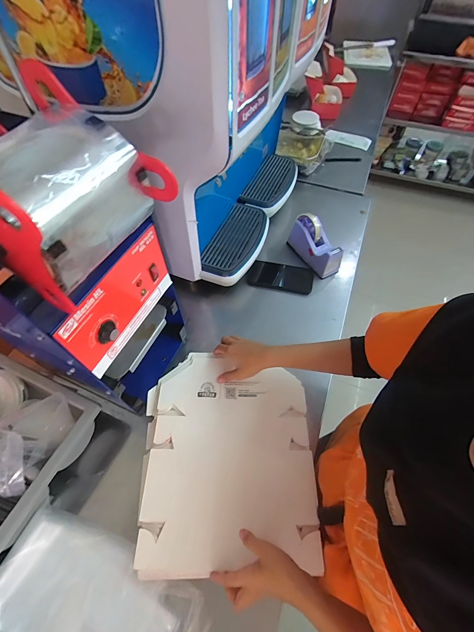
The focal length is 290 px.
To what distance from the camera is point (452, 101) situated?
1.98 metres

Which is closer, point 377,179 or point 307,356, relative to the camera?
point 307,356

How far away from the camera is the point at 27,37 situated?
15.02 inches

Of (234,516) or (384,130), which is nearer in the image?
(234,516)

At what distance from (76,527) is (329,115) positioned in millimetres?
1528

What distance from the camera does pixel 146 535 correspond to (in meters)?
0.46

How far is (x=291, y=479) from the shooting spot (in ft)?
1.69

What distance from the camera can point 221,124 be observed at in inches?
15.28

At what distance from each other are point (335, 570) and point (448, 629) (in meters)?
0.27

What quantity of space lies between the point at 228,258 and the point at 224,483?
1.566 ft

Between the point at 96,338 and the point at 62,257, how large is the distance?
169 millimetres

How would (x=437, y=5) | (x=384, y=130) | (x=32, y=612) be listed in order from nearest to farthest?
1. (x=32, y=612)
2. (x=437, y=5)
3. (x=384, y=130)

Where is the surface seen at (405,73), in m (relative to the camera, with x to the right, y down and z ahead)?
(1.105, -1.592, 1.905)

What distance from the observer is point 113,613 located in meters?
0.43

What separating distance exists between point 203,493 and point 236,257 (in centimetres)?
49.5

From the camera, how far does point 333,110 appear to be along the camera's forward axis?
1.21m

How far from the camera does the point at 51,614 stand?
42.5 centimetres

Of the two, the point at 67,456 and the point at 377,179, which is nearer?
the point at 67,456

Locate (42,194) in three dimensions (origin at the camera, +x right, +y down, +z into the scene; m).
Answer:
(-0.146, -0.091, 0.218)

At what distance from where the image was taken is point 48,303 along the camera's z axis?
314 mm

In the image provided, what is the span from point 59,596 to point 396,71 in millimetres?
2784

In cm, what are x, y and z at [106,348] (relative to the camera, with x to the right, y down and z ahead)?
(-17.6, 4.4, 39.5)

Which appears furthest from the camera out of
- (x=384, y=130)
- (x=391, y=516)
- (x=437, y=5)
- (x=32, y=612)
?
(x=384, y=130)
